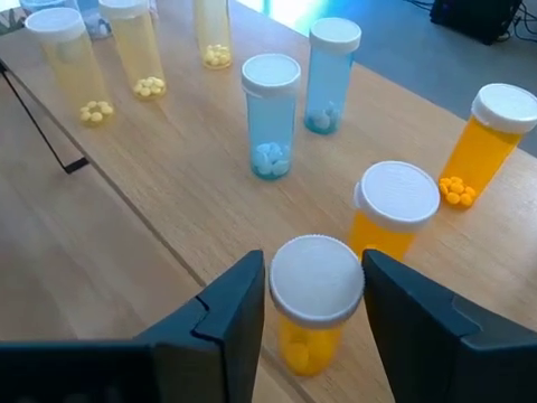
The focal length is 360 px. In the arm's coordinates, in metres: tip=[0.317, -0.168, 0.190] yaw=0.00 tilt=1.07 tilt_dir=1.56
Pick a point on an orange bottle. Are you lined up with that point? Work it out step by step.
Orange bottle: at (311, 302)
Going straight down, the gripper lands at: (320, 263)
Gap right in the picture ≈ -0.004 m
Gap up in the picture ≈ -0.016 m
Picture right, in the arm's axes = (cos(yaw), sin(yaw)) = (cos(0.00), sin(0.00)) = (1.000, 0.000)
Picture up, in the arm's axes = (-sin(yaw), cos(yaw)) = (0.000, 1.000)
Move = gap right × picture right + gap up × picture up = -0.004 × (1.000, 0.000) + (-0.016) × (0.000, 1.000) = (-0.004, -0.016) m
Goal = tip + move = (0.317, -0.168) + (-0.004, -0.016) = (0.313, -0.184) m
Length of the move = √((-0.004)² + (-0.016)²) = 0.016 m
Lined up (within 0.02 m)? 0.016 < 0.02, so yes
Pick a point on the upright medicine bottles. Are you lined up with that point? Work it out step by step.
Upright medicine bottles: at (275, 112)
Going straight down, the gripper lands at: (320, 263)
Gap right in the picture ≈ -0.015 m
Gap up in the picture ≈ 0.082 m
Picture right, in the arm's axes = (cos(yaw), sin(yaw)) = (cos(0.00), sin(0.00)) = (1.000, 0.000)
Picture up, in the arm's axes = (-sin(yaw), cos(yaw)) = (0.000, 1.000)
Move = gap right × picture right + gap up × picture up = -0.015 × (1.000, 0.000) + 0.082 × (0.000, 1.000) = (-0.015, 0.082) m
Goal = tip + move = (0.317, -0.168) + (-0.015, 0.082) = (0.302, -0.086) m
Length of the move = √((-0.015)² + 0.082²) = 0.083 m
Lined up (within 0.02 m)? 0.083 ≥ 0.02, so no
